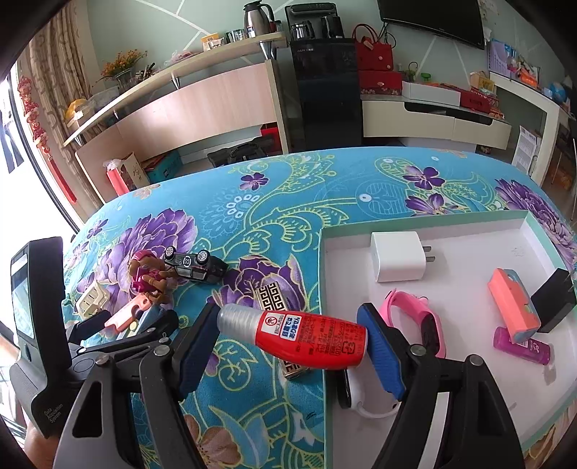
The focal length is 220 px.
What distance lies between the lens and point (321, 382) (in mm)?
133

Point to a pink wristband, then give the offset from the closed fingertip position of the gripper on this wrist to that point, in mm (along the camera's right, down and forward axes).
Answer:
(415,318), offset (95, 16, 11)

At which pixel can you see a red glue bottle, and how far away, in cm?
(307, 339), 9.2 cm

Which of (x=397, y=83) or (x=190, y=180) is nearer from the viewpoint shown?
(x=190, y=180)

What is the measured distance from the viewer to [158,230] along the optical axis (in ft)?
0.934

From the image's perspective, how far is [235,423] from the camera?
0.118m

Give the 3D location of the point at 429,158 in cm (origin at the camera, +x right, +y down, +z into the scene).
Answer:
(23.1, -14.6, 28.4)

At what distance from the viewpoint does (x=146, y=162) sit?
1.276 m

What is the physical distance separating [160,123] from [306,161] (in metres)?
1.383

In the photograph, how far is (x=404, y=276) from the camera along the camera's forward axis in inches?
6.38

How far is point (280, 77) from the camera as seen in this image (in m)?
0.934

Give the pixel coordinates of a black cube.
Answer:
[554, 305]

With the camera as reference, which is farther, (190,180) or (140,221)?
(190,180)

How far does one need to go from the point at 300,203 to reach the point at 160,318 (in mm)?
196

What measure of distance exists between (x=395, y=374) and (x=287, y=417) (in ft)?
0.316

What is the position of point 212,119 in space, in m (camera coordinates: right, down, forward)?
(-0.468, -0.808, 1.164)

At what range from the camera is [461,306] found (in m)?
0.140

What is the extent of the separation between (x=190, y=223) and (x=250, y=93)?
1.163 metres

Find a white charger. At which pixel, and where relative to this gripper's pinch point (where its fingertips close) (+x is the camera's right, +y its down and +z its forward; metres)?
(397, 262), offset (0.084, -0.026, 0.028)

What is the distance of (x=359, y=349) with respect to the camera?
0.089m

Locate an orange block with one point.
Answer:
(512, 301)

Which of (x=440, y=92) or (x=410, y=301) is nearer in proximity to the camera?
(x=410, y=301)

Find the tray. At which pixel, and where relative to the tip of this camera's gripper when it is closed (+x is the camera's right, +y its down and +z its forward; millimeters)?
(426,221), offset (130, -62, 50)
